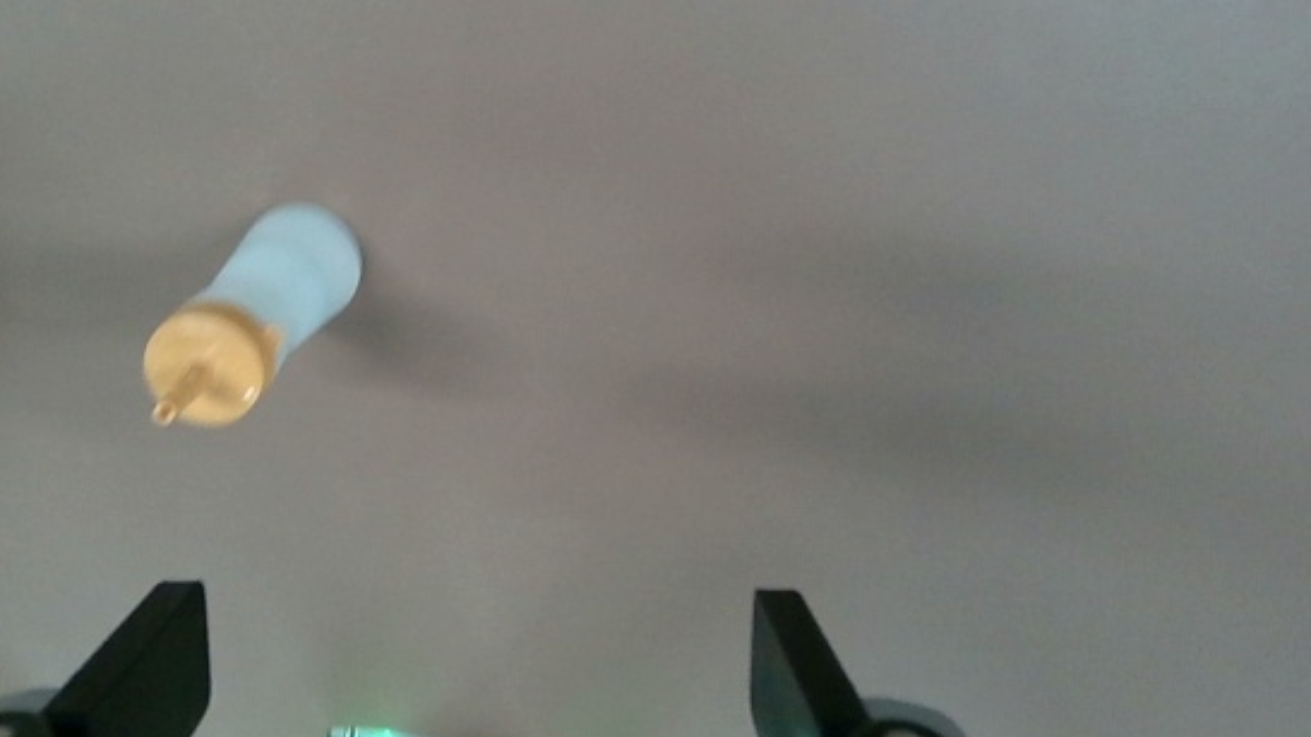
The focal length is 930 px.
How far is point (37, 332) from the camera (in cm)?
57.6
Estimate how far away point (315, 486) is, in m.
0.604
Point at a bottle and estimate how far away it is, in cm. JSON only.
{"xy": [214, 356], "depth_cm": 40.0}
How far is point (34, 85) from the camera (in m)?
0.527
